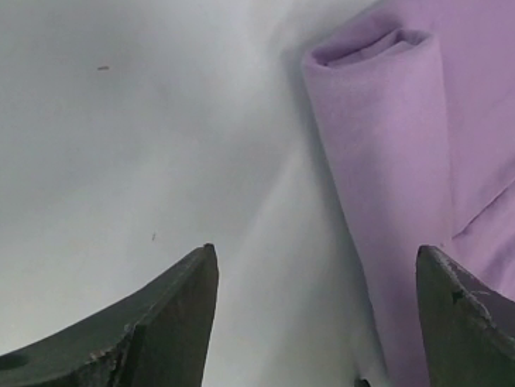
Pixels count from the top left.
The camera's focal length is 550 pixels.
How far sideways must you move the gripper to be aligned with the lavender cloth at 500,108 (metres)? right: 0.091
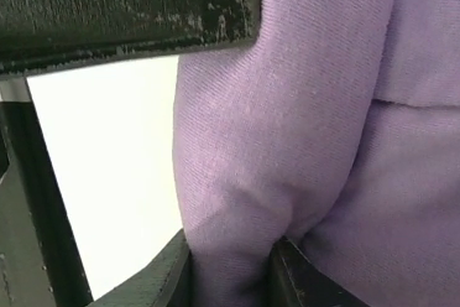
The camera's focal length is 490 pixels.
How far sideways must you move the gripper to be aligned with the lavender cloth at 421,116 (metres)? right: 0.047
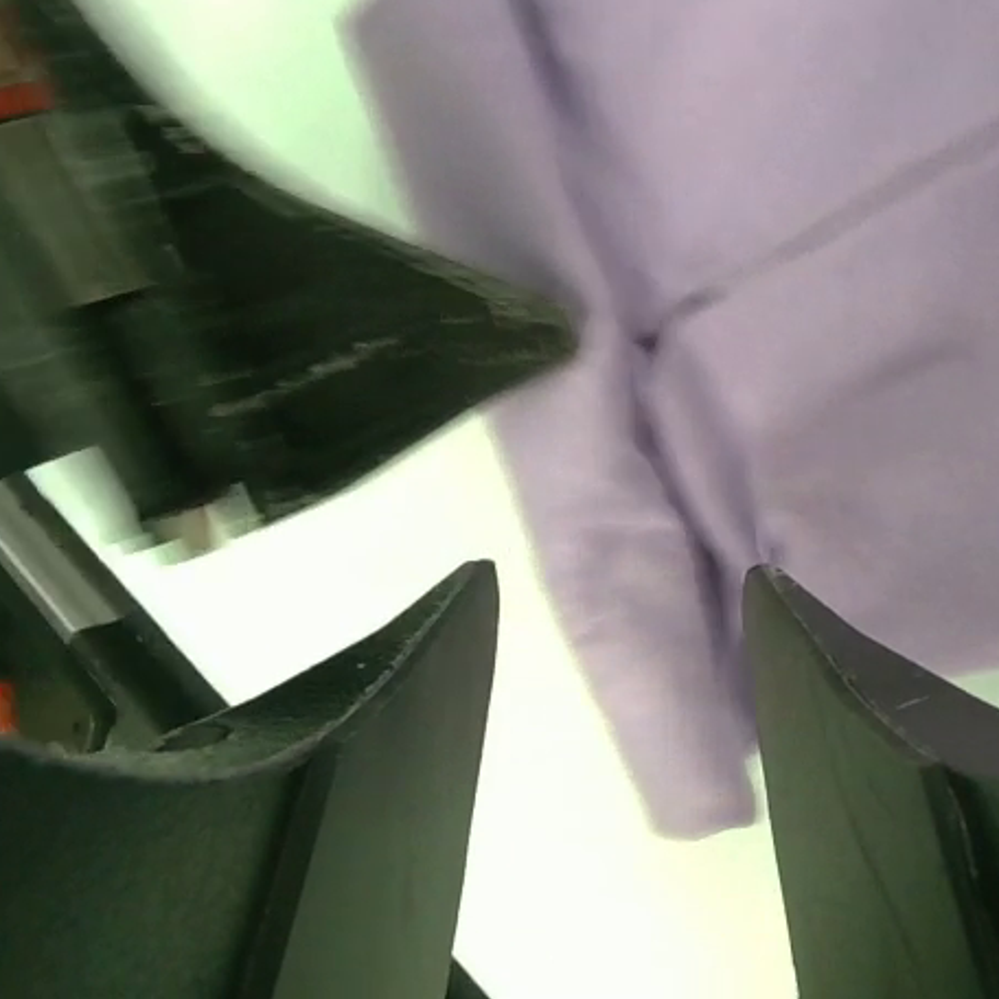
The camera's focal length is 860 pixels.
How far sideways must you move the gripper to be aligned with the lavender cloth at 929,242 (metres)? right: 0.069
